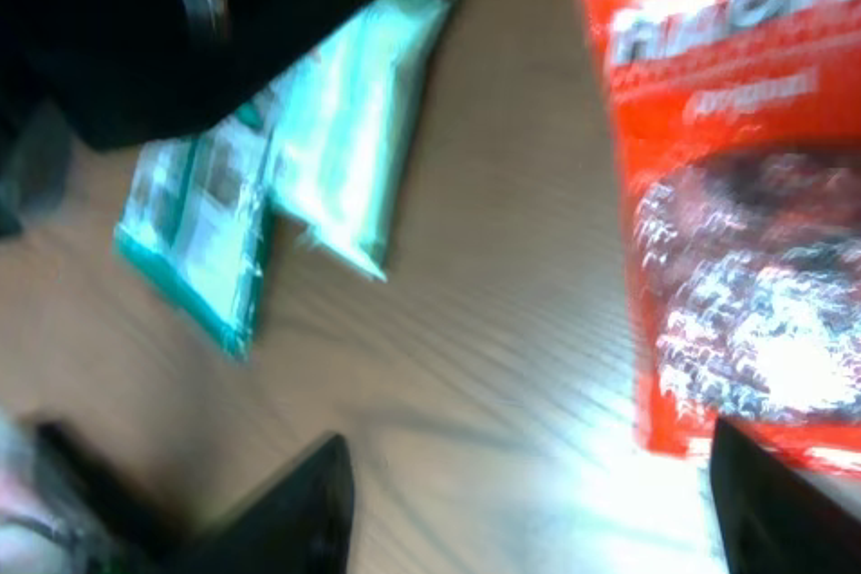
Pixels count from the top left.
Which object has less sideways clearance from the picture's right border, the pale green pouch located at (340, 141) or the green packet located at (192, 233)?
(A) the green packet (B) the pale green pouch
(B) the pale green pouch
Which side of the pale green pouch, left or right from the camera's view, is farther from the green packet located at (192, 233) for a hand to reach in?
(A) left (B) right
(B) right
